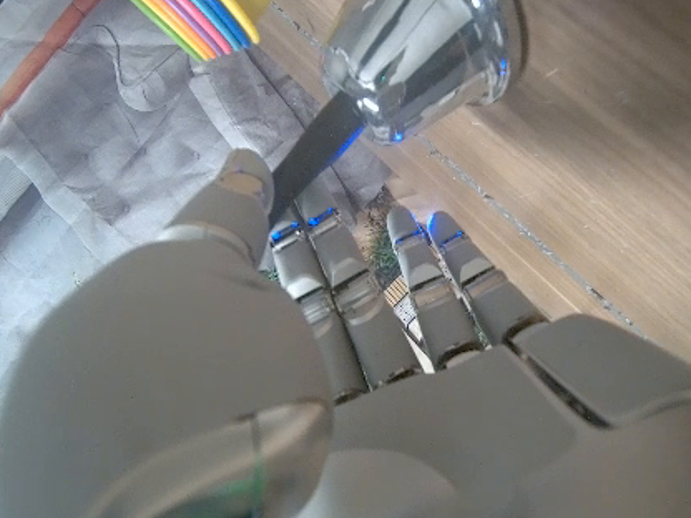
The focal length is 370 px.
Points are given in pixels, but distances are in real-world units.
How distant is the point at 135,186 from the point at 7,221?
248 millimetres

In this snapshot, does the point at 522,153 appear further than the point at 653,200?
Yes

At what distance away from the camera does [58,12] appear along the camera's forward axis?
784mm

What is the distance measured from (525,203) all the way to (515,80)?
11.3 cm

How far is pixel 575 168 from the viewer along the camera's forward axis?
16.2 cm

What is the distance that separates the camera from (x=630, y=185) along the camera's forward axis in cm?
13.8

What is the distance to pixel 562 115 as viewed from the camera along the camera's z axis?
0.461ft

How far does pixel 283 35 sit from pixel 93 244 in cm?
52.7

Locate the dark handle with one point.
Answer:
(309, 150)

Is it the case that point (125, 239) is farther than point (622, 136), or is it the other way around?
point (125, 239)

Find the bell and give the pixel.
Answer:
(422,50)

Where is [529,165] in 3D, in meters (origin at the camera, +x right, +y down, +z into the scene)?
(0.102, -0.047, 0.196)

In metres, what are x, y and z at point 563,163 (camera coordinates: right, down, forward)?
(0.104, -0.042, 0.166)

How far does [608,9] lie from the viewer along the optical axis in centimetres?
9.3

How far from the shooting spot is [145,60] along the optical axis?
2.389 ft

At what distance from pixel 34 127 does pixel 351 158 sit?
594 mm

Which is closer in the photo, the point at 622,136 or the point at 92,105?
the point at 622,136

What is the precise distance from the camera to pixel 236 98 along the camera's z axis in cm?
67.8

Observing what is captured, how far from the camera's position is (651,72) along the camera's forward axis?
0.095 metres
